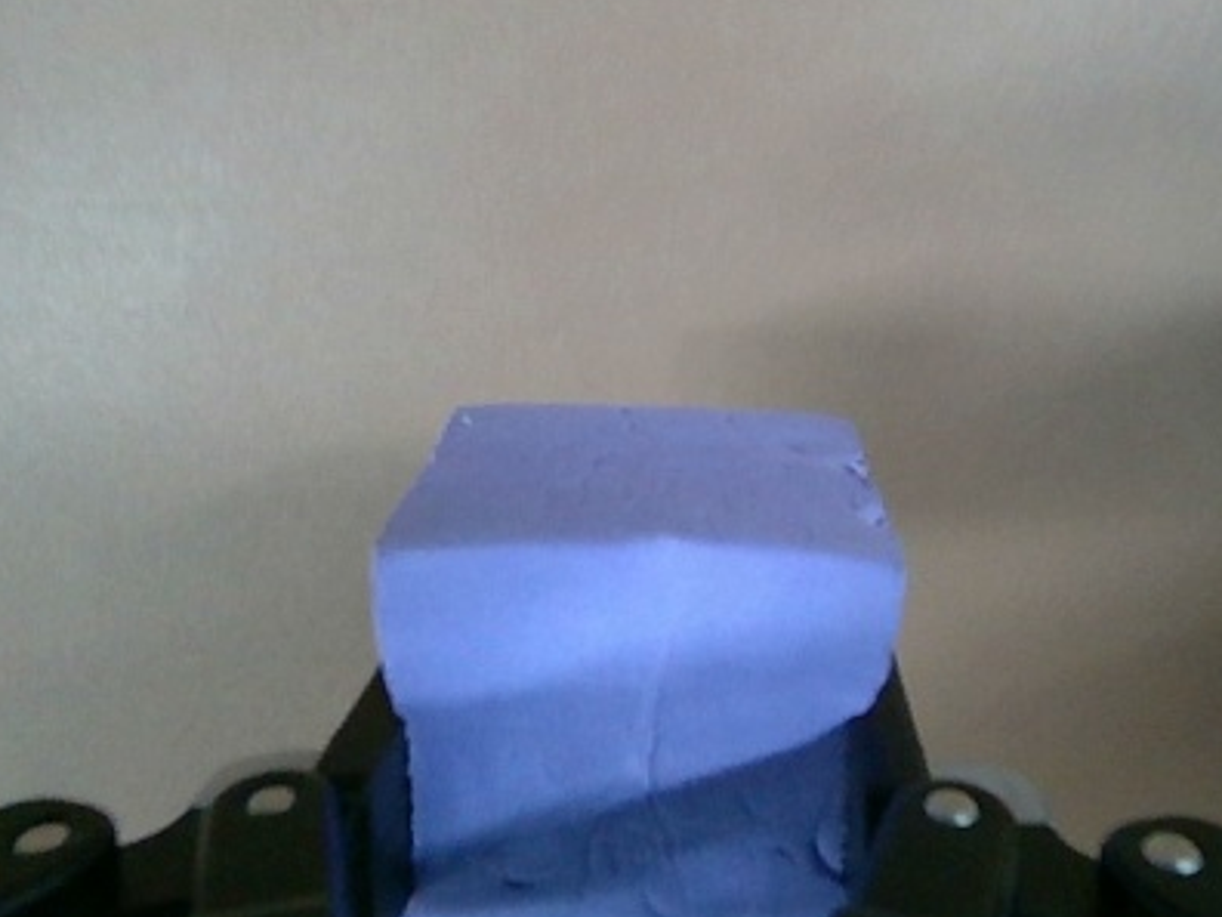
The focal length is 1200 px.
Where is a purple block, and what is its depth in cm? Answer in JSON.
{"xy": [640, 603], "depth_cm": 13.2}
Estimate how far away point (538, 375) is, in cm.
29.0
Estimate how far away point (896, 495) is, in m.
0.295
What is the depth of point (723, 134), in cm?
28.5
